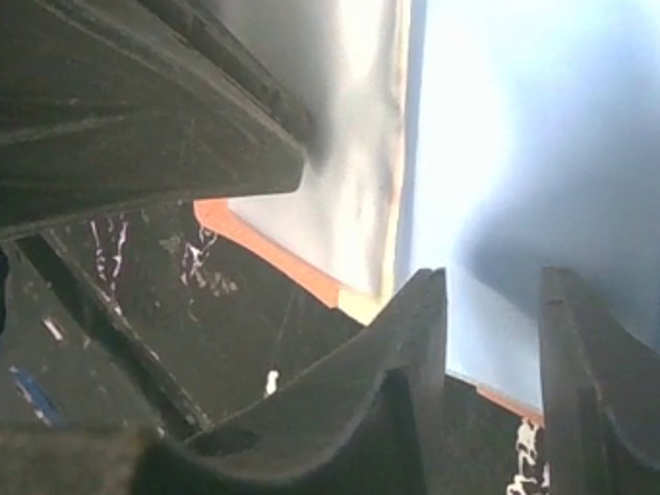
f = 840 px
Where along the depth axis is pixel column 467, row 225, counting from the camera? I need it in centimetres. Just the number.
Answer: 16
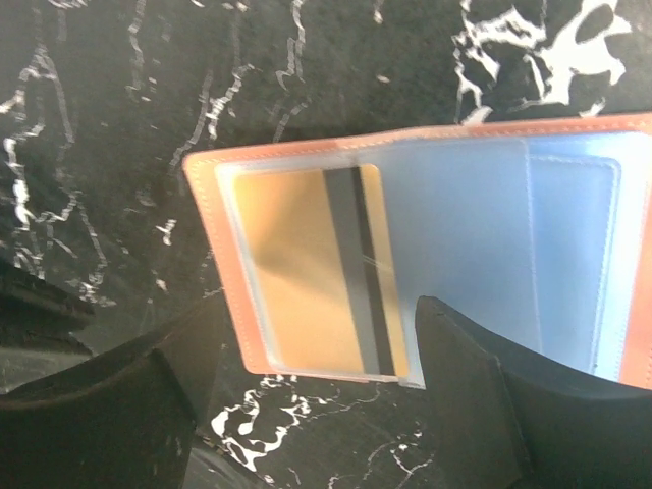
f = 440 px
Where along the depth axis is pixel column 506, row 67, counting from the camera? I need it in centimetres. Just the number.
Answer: 13
